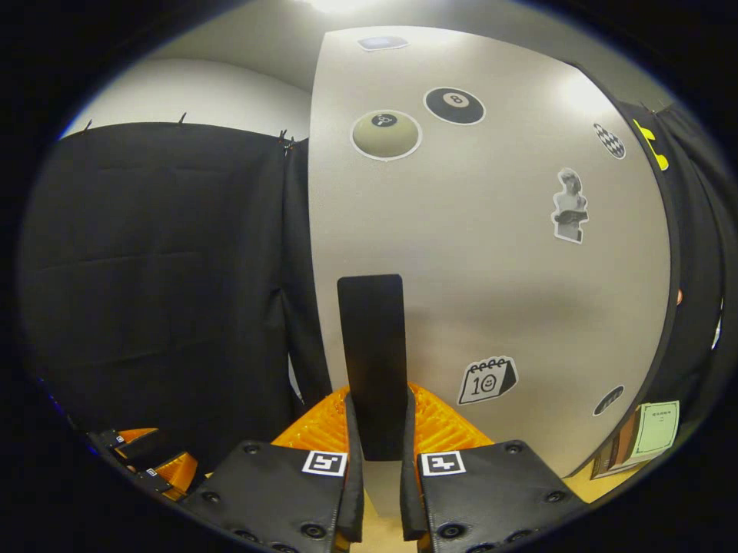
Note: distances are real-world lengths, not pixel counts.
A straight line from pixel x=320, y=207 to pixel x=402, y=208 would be 0.05 m long.
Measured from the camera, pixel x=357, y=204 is 0.15 m away.
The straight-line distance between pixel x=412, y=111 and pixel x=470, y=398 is 0.24 m.
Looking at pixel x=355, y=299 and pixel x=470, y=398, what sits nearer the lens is pixel x=355, y=299.
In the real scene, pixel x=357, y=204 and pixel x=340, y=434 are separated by 0.14 m, point to point.
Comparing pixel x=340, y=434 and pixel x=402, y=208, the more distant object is pixel x=402, y=208.
